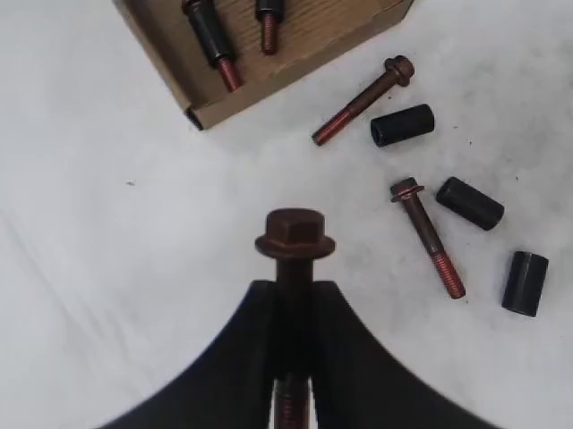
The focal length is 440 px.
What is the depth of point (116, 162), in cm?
26.7
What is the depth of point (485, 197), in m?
0.255
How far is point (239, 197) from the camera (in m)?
0.266
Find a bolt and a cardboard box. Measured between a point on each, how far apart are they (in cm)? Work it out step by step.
Bolt: at (405, 191), depth ≈ 25.3 cm
Cardboard box: at (319, 29), depth ≈ 27.8 cm
Offset in the image plane ≈ 11.3 cm
Depth offset = 27.8 - 25.3 = 2.5 cm
Total distance = √(offset in the image plane² + depth offset²) = √(11.3² + 2.5²) = 11.6 cm
